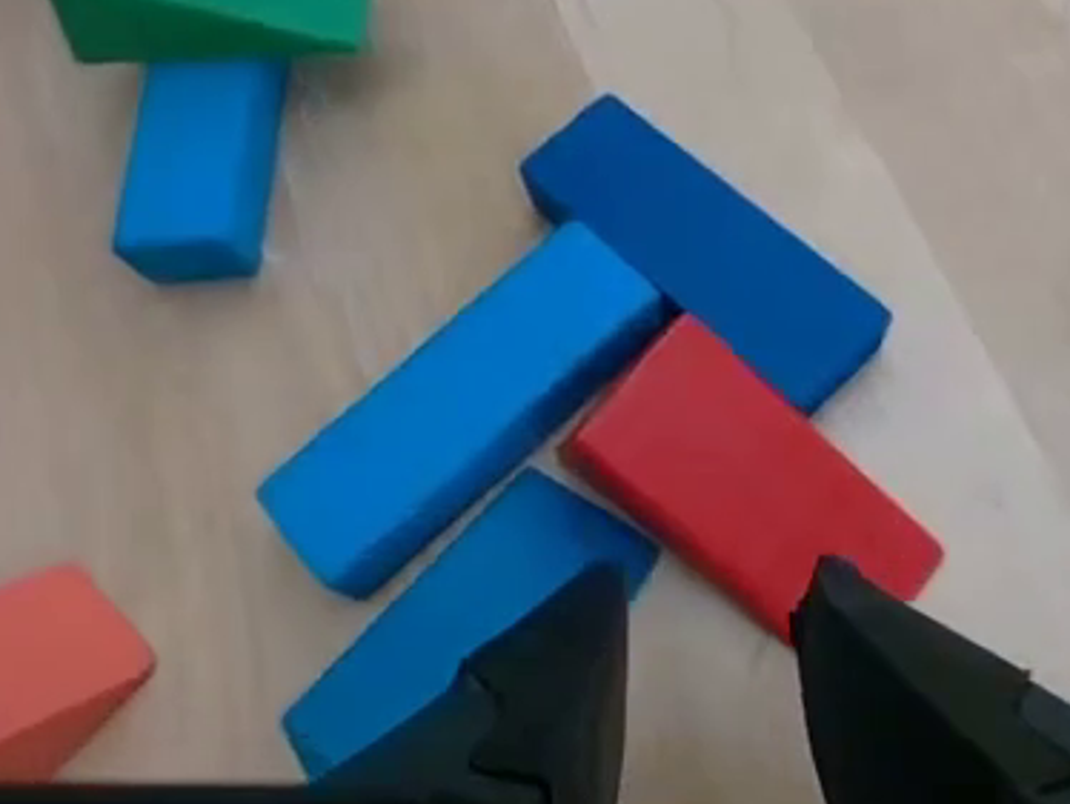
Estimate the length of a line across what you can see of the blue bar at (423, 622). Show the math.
Physical span ≈ 5.4 cm
Endpoints: (310, 687), (611, 515)
Span in pixels = √((611 - 310)² + (687 - 515)²) = 347 px
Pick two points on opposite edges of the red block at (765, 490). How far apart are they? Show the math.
Physical span ≈ 2.9 cm
Endpoints: (697, 565), (819, 432)
Span in pixels = √((819 - 697)² + (565 - 432)²) = 180 px
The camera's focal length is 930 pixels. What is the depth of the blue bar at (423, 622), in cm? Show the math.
Distance from the camera = focal length · physical span / span in pixels = 930 · 5.4 / 347 = 14.5 cm
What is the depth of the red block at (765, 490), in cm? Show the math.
Distance from the camera = focal length · physical span / span in pixels = 930 · 2.9 / 180 = 15.0 cm
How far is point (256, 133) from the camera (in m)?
0.190
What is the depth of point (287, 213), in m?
0.195
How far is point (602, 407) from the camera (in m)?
0.145
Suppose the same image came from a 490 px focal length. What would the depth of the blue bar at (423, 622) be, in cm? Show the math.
Distance from the camera = focal length · physical span / span in pixels = 490 · 5.4 / 347 = 7.6 cm
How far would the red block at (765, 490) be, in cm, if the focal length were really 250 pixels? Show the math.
Distance from the camera = focal length · physical span / span in pixels = 250 · 2.9 / 180 = 4.0 cm
